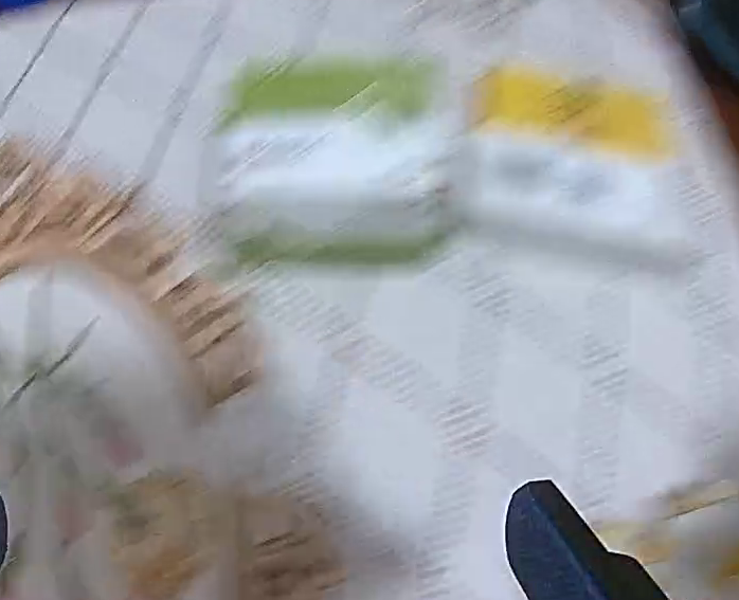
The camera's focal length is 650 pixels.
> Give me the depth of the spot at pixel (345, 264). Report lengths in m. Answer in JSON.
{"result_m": 0.277}
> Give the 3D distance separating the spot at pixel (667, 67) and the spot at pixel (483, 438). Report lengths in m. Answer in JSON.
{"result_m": 0.254}
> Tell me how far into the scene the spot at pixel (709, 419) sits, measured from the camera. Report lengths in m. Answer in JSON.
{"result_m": 0.249}
